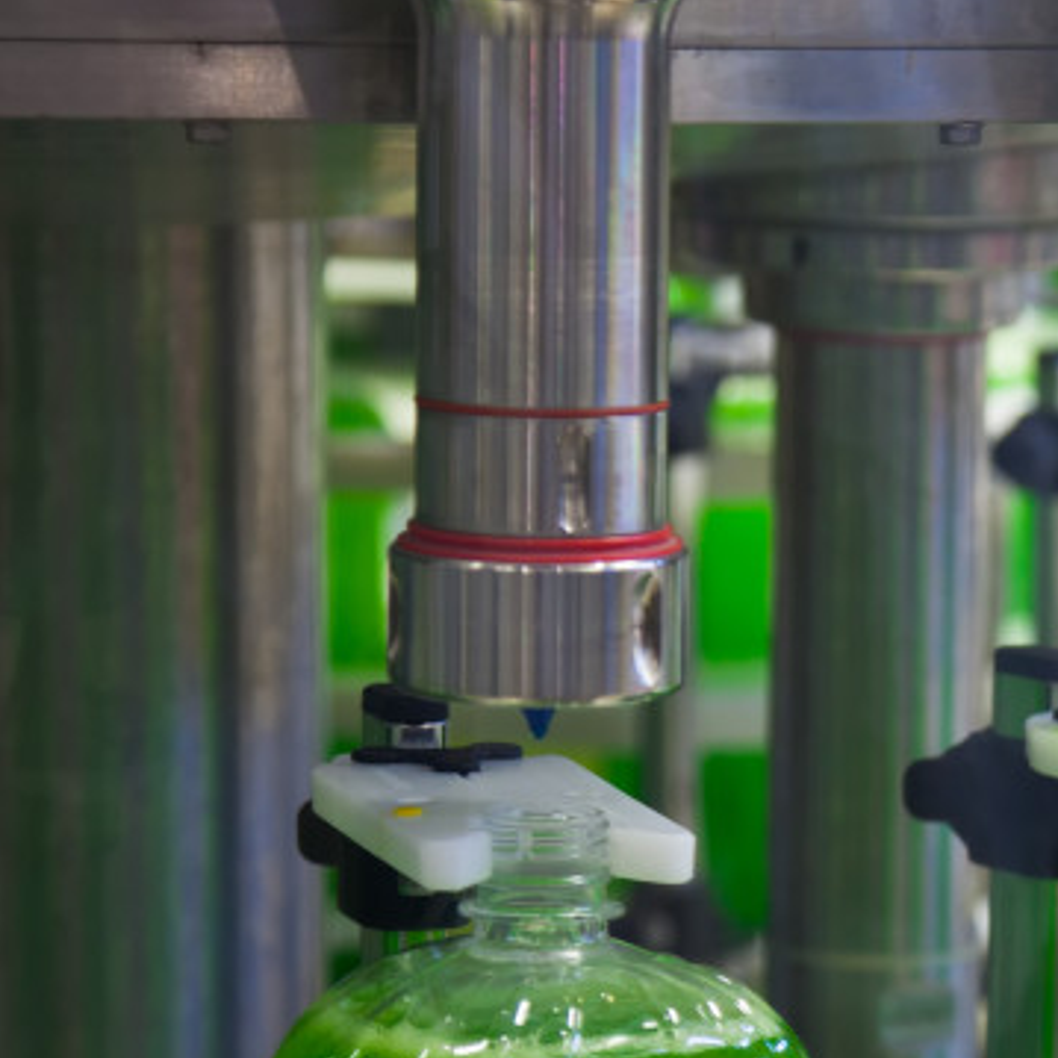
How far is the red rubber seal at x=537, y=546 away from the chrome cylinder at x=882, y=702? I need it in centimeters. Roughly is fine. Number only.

35

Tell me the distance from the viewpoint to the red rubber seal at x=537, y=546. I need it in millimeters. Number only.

987

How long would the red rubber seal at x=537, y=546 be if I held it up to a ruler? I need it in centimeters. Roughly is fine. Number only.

5

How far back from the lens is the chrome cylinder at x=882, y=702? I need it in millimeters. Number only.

1333

